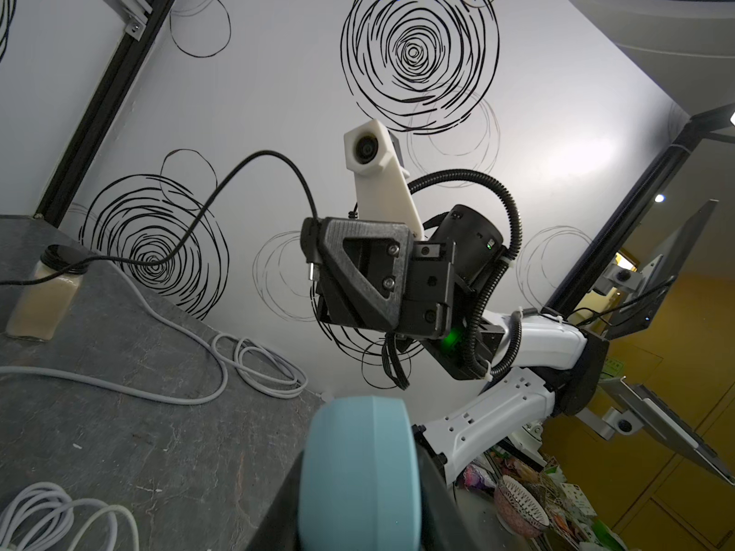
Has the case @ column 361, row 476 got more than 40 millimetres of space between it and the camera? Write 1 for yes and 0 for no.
1
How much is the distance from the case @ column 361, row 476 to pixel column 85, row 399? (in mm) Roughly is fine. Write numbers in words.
four hundred thirty-five millimetres
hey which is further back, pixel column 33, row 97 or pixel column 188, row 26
pixel column 188, row 26
